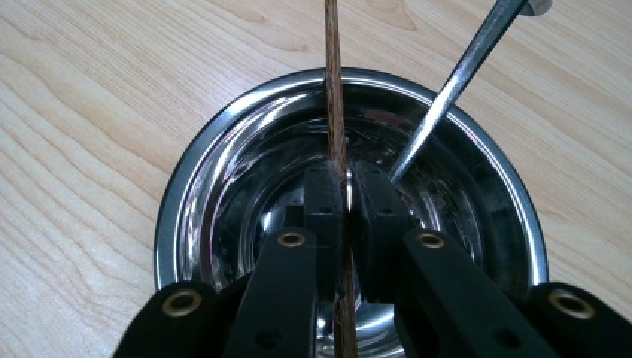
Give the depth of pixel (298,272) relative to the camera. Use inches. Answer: 2.5 in
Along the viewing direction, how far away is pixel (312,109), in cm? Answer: 13.3 cm
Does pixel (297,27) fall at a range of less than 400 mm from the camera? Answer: yes
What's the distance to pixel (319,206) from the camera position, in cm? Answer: 8.0 cm
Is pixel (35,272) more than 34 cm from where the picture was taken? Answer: no
